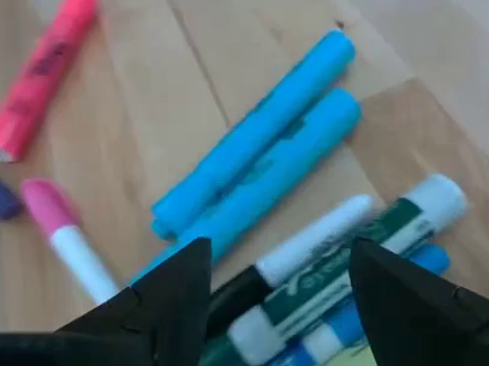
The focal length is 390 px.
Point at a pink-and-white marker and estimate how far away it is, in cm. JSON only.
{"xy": [48, 204], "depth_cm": 17.1}
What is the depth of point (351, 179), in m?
0.16
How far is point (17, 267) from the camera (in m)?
0.17
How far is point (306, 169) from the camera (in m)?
0.16
